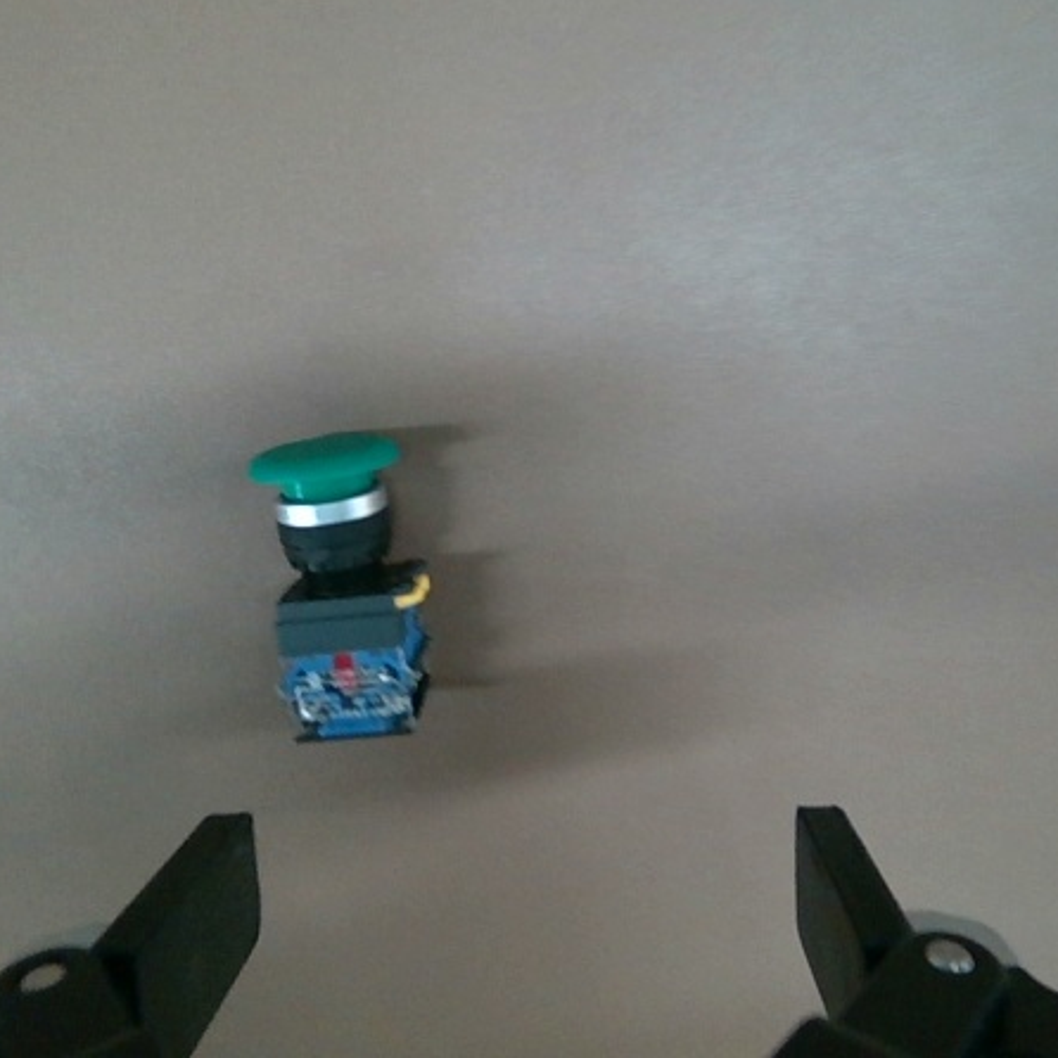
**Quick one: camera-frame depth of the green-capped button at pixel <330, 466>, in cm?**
approx. 25cm

